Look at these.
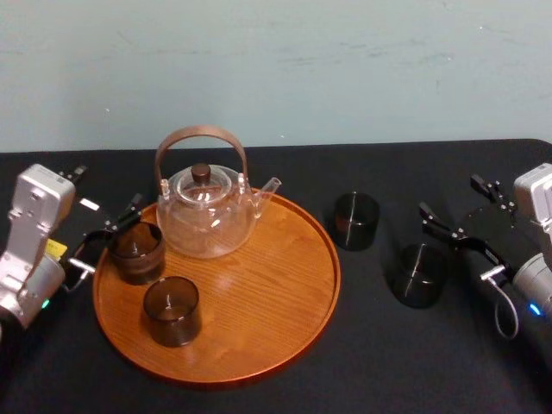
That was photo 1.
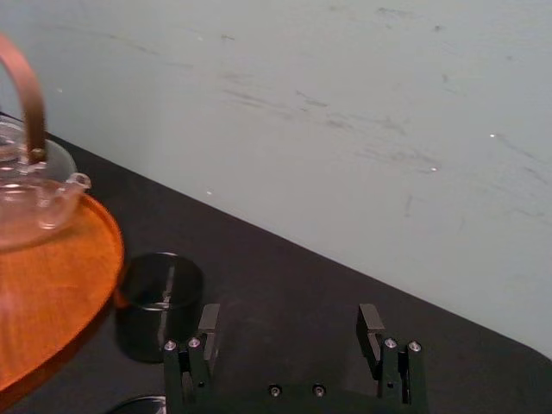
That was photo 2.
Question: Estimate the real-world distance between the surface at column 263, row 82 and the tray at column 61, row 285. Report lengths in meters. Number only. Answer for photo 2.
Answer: 0.302

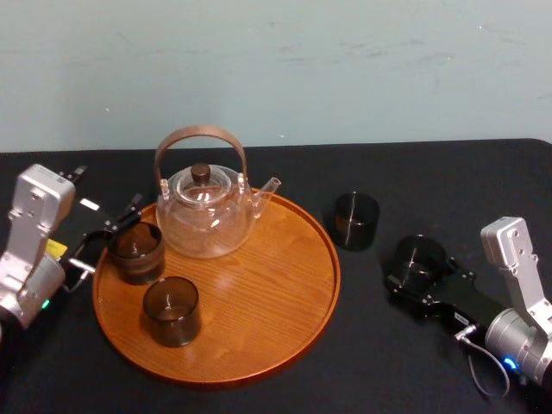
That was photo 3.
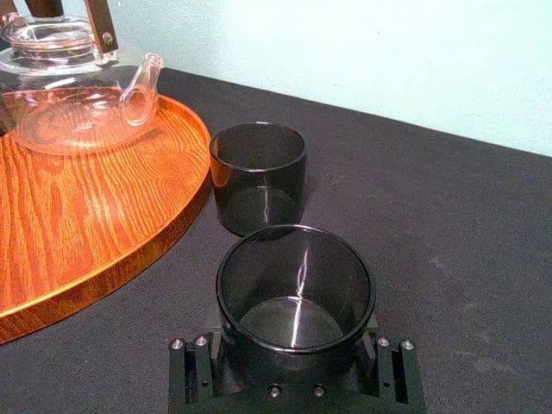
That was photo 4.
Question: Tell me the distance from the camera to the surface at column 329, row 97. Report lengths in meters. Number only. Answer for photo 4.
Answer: 0.424

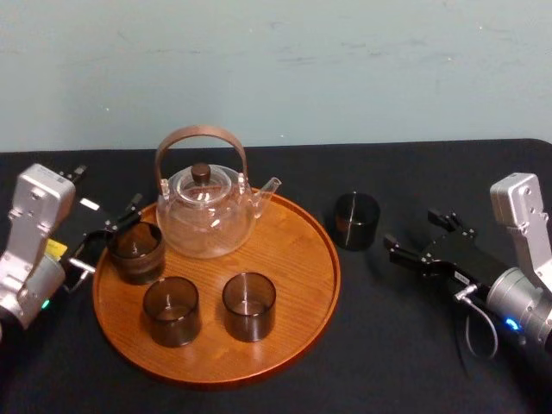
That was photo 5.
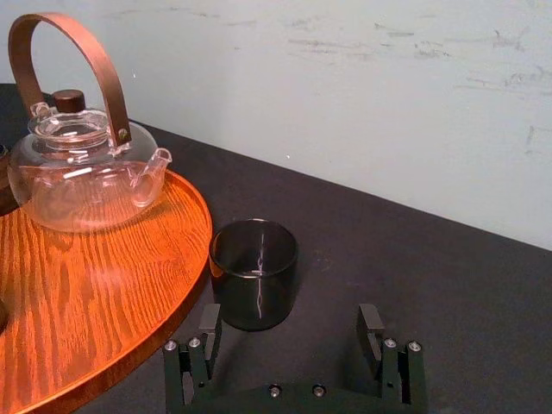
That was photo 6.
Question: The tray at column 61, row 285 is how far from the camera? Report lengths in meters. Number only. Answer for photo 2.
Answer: 0.297

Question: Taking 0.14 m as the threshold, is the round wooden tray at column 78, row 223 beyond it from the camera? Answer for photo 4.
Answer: yes

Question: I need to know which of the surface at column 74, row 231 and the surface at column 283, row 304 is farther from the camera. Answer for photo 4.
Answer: surface at column 74, row 231

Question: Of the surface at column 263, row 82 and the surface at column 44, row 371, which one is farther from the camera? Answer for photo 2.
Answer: surface at column 263, row 82

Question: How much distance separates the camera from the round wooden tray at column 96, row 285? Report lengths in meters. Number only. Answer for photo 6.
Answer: 0.281

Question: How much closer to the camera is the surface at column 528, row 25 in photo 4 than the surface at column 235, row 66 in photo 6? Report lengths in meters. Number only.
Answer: 0.148

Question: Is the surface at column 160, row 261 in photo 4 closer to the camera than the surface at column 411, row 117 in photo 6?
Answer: yes

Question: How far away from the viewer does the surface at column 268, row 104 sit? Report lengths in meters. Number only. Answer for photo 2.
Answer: 0.416

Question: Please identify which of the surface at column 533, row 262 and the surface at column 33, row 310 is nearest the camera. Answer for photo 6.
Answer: surface at column 33, row 310

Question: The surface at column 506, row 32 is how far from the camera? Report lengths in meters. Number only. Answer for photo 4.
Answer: 0.308

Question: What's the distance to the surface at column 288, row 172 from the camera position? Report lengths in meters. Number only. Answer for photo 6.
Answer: 0.464

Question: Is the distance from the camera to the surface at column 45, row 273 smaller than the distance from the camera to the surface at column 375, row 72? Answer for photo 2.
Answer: yes

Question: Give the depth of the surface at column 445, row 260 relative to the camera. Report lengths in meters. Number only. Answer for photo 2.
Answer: 0.410

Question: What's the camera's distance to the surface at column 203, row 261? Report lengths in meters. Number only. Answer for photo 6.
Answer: 0.292

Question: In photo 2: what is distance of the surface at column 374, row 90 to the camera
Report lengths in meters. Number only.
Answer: 0.369

